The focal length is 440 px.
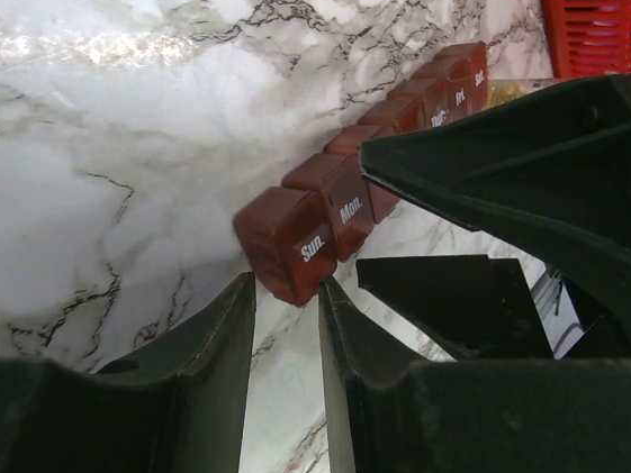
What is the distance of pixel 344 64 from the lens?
0.643ft

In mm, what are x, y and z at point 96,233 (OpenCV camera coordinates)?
(-62, -1, 122)

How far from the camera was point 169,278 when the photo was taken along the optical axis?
0.475 ft

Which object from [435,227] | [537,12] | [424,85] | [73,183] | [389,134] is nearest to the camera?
[73,183]

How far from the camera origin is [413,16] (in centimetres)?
23.4

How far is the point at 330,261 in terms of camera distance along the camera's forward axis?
175 mm

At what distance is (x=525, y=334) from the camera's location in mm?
187

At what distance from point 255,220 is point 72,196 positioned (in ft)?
0.194

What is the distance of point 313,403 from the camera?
23.1 cm

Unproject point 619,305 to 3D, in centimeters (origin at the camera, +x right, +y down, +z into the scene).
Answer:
(7.5, 1.7, 10.9)

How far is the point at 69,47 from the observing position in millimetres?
107

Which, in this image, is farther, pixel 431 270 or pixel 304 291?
pixel 431 270

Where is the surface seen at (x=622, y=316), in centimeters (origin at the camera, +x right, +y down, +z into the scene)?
(7.6, 2.0, 11.0)

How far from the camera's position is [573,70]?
1.543 ft

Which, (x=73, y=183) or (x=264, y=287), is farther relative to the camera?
(x=264, y=287)

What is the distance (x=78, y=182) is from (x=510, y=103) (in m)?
0.132

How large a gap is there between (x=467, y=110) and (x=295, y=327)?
160mm

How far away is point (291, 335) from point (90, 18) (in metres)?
0.147

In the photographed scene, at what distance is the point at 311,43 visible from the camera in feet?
0.577

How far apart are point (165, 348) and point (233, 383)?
29 millimetres

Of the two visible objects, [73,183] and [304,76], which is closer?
[73,183]

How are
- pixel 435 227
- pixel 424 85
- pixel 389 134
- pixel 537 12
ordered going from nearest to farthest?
pixel 389 134 → pixel 424 85 → pixel 435 227 → pixel 537 12

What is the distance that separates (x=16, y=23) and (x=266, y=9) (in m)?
0.083
